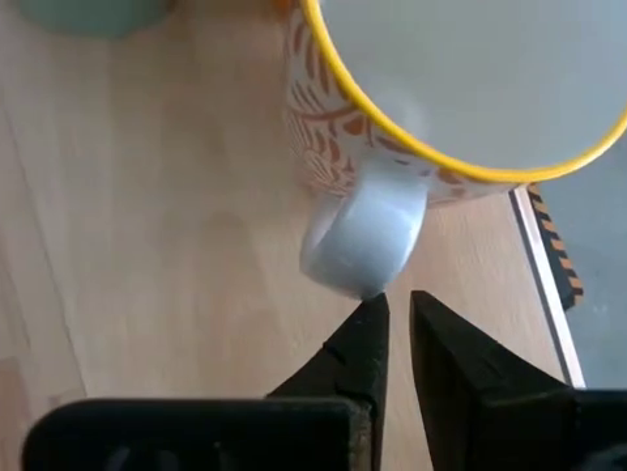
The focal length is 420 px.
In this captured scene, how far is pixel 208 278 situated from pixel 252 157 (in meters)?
0.053

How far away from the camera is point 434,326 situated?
0.081 meters

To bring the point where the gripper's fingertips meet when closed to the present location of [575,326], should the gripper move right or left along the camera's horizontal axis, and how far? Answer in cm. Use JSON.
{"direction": "right", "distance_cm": 78.9}

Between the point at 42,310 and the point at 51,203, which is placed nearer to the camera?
the point at 51,203

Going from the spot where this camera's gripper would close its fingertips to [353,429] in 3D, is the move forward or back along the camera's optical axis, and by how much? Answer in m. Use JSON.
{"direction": "back", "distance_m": 0.072}

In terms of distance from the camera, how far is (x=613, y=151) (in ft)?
4.361

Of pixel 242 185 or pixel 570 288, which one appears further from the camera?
pixel 570 288

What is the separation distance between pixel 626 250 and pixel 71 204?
5.229ft

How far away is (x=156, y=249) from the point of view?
170 mm

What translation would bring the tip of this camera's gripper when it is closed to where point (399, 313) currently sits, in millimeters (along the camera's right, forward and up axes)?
(17, 80, -16)

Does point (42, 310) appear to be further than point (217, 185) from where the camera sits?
Yes

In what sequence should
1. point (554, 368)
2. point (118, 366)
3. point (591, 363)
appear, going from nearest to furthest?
point (118, 366)
point (554, 368)
point (591, 363)

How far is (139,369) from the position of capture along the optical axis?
6.50 inches

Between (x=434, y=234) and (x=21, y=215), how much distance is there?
0.189 meters

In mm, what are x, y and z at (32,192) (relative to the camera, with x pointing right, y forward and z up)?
(-102, 165, 15)

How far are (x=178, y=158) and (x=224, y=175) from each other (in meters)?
0.019

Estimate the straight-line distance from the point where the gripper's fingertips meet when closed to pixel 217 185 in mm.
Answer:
100

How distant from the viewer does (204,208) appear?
0.576ft

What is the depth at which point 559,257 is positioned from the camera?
123.9cm

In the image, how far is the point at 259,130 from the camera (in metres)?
0.183

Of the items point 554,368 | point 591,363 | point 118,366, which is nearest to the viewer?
point 118,366

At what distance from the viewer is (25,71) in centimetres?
16.8

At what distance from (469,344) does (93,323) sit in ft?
0.466

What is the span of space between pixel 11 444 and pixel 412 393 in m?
0.175

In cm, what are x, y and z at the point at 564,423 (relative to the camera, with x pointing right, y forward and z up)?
(2.4, 3.7, -1.8)

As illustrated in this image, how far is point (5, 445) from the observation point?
193mm

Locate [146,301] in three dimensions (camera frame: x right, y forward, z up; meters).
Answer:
(-0.063, 0.168, -0.025)
